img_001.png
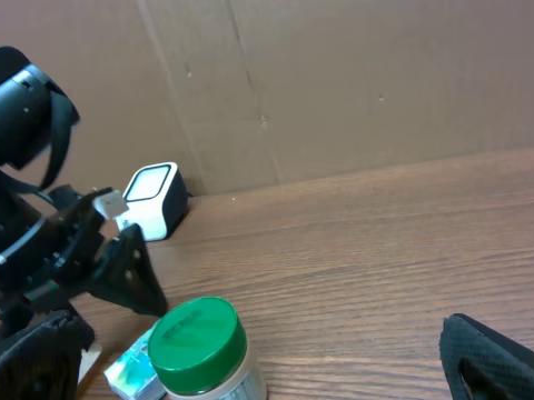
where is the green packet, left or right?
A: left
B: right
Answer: A
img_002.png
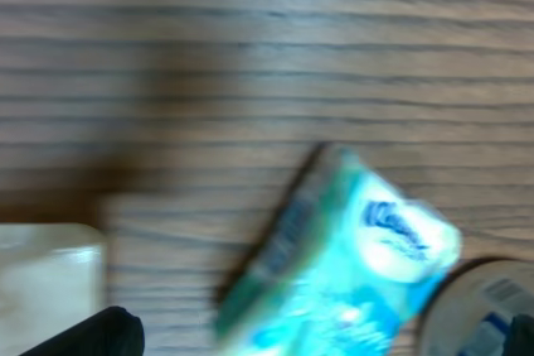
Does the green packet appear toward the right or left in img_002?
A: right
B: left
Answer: A
